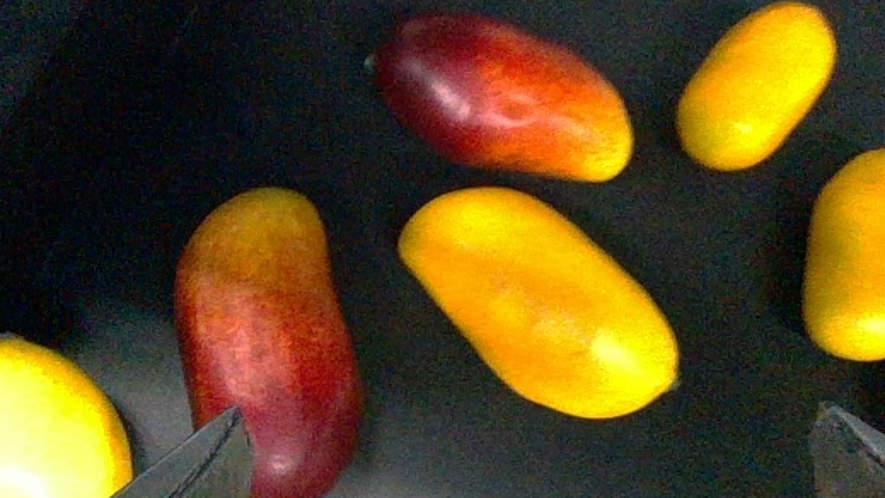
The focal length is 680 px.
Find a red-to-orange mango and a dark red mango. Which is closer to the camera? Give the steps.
Red-to-orange mango: at (507, 92), depth: about 27.4 cm
Dark red mango: at (266, 350), depth: about 22.3 cm
Compare the depths: 22.3 < 27.4
Answer: dark red mango
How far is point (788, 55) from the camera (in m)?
0.317
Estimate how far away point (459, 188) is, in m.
0.305
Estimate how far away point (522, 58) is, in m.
0.279
